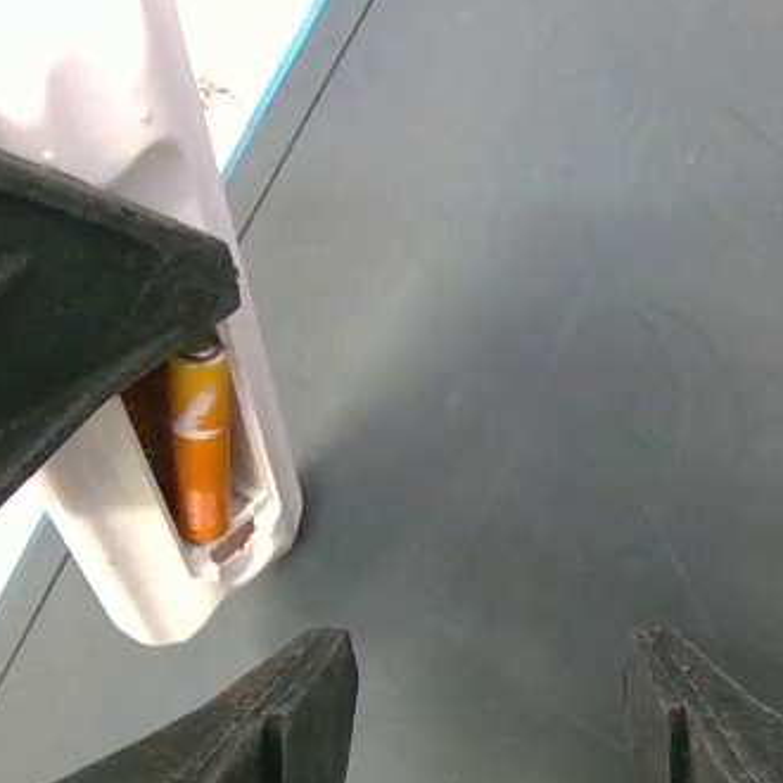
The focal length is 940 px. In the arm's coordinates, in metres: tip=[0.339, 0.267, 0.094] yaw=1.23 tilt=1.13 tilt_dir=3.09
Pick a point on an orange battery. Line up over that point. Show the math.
Orange battery: at (200, 371)
Going straight down, the gripper lands at: (590, 658)
Offset right in the picture ≈ -0.044 m
Offset up in the picture ≈ 0.049 m
Picture right, in the arm's axes = (cos(yaw), sin(yaw)) = (cos(1.23), sin(1.23)) = (0.334, 0.942)
Picture up, in the arm's axes = (-sin(yaw), cos(yaw)) = (-0.942, 0.334)
Move = offset right × picture right + offset up × picture up = -0.044 × (0.334, 0.942) + 0.049 × (-0.942, 0.334) = (-0.061, -0.025) m
New position = tip + move = (0.339, 0.267) + (-0.061, -0.025) = (0.278, 0.242) m
Length of the move = √((-0.061)² + (-0.025)²) = 0.066 m
Lined up before the move (within 0.02 m)? 0.066 ≥ 0.02, so no
